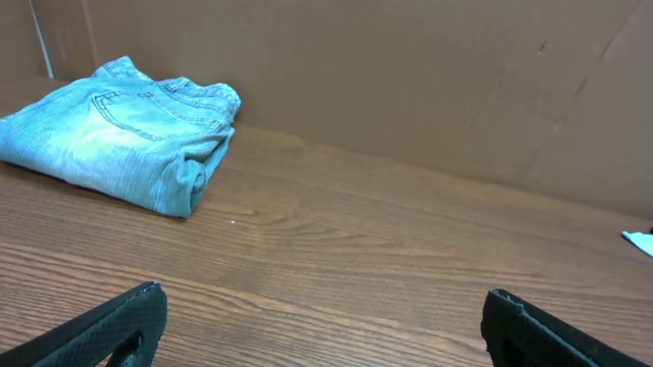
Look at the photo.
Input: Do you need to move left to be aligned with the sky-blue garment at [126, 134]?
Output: yes
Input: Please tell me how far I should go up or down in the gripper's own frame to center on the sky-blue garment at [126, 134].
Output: down by 3.9 cm
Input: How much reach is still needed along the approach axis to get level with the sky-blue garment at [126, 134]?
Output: ~28.3 cm
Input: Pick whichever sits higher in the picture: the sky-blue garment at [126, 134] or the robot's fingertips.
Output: the sky-blue garment at [126, 134]
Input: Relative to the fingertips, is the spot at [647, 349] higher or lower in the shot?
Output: lower
